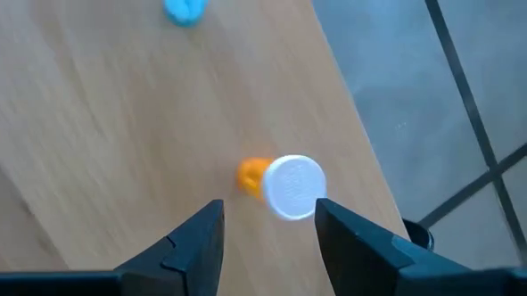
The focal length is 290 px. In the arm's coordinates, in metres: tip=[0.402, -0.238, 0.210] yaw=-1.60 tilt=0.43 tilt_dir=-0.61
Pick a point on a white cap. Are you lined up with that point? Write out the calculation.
White cap: pixel (293, 183)
Spot straight below the gripper: (272, 209)
Offset right in the picture ~ 0.010 m
Offset up in the picture ~ 0.009 m
Picture right, in the arm's axes = (cos(yaw), sin(yaw)) = (cos(-1.60), sin(-1.60)) = (-0.029, -1.000)
Picture up, in the arm's axes = (-sin(yaw), cos(yaw)) = (1.000, -0.029)
Move = offset right * picture right + offset up * picture up = 0.010 * (-0.029, -1.000) + 0.009 * (1.000, -0.029) = (0.009, -0.010) m
Target = tip + move = (0.402, -0.238) + (0.009, -0.010) = (0.411, -0.248) m
Distance to move = sqrt(0.009**2 + (-0.010)**2) = 0.013 m
Lined up (within 0.02 m)? 0.013 < 0.02, so yes
